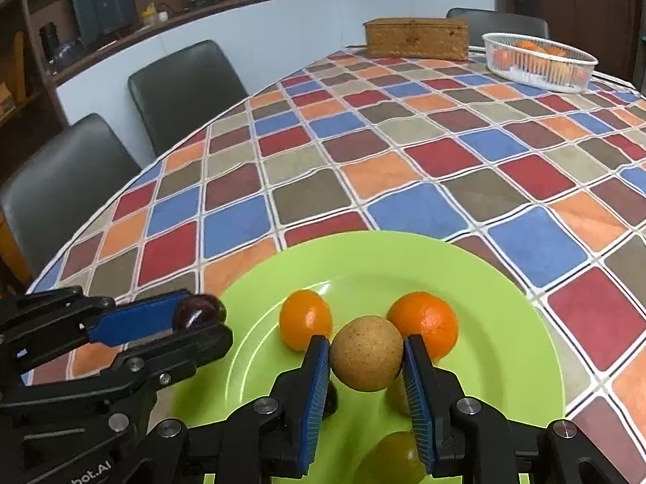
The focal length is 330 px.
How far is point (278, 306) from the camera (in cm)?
20.6
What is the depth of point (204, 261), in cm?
26.1
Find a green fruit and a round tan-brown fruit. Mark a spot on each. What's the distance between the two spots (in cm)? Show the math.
Green fruit: at (396, 458), depth ≈ 12.4 cm
Round tan-brown fruit: at (367, 353), depth ≈ 10.8 cm
Offset in the image plane ≈ 5.7 cm
Depth offset = 12.4 − 10.8 = 1.6 cm
Distance = √(offset in the image plane² + depth offset²) = √(5.7² + 1.6²) = 5.9 cm
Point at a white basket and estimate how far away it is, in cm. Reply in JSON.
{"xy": [539, 61], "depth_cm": 47.9}
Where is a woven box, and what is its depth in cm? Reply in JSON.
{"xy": [416, 37], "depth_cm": 64.8}
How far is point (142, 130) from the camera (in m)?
0.782
